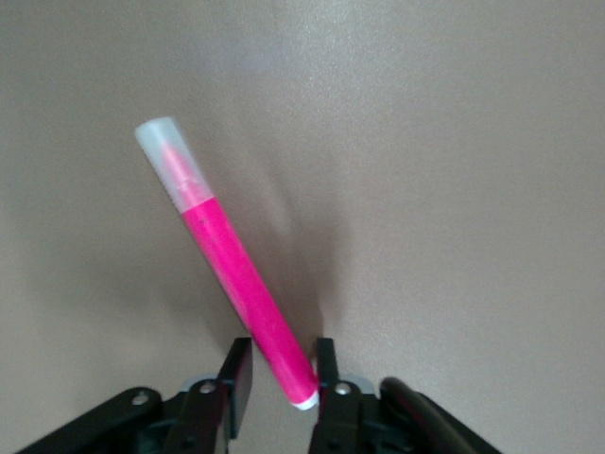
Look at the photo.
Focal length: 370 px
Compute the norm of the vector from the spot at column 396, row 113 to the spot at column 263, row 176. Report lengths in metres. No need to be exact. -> around 0.06 m
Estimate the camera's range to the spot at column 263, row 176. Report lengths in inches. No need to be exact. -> around 6 in
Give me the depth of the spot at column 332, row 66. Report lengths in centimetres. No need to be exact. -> around 15 cm
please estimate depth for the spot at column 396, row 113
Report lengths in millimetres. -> around 151 mm
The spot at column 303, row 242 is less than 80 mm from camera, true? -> no
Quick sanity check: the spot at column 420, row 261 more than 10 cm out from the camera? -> yes
